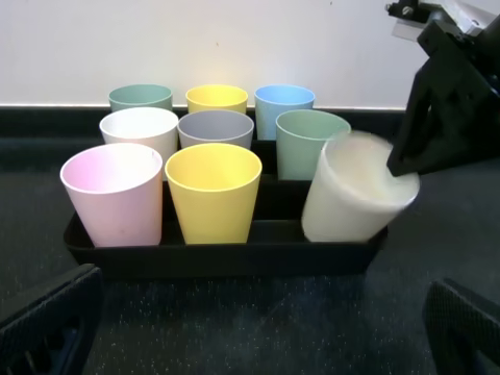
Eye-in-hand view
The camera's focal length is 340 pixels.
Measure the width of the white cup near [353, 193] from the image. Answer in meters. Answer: About 0.071 m
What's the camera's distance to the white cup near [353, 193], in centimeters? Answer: About 24.6 cm
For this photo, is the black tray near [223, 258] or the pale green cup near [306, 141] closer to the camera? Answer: The black tray
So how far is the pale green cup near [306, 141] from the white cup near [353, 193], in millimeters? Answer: About 104 mm
